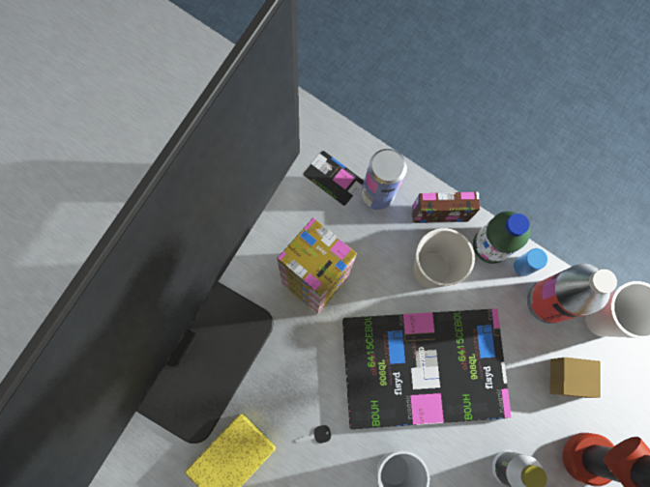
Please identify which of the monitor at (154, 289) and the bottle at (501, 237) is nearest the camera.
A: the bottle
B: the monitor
B: the monitor
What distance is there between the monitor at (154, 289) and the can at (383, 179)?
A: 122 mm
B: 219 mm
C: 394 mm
C: 394 mm
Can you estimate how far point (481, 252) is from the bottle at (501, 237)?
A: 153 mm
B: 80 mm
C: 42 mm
B: 80 mm
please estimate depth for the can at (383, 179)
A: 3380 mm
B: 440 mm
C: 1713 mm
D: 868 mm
D: 868 mm
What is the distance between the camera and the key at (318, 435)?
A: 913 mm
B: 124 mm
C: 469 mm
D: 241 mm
A: 913 mm
